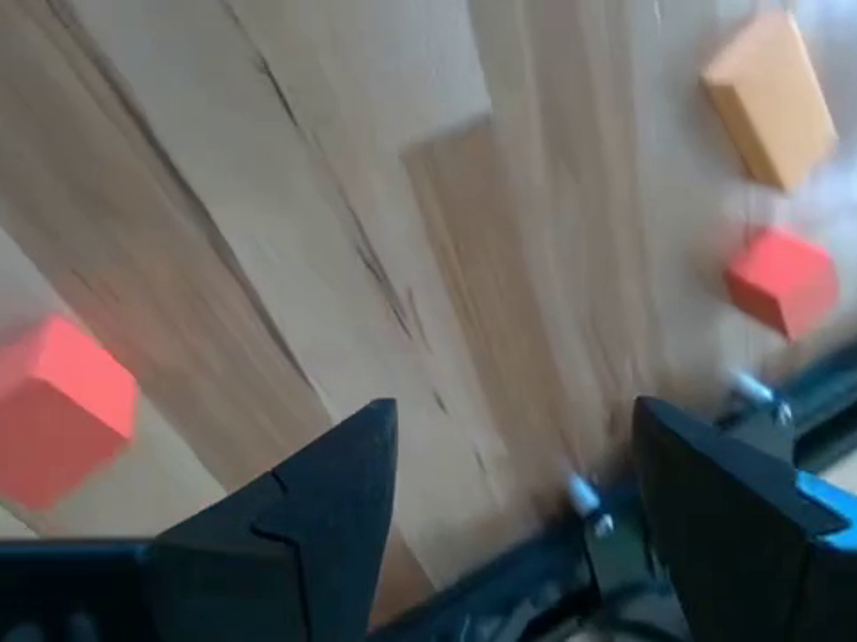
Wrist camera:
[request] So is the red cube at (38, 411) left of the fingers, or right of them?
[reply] left
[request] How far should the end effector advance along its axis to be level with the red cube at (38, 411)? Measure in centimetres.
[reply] 2.7
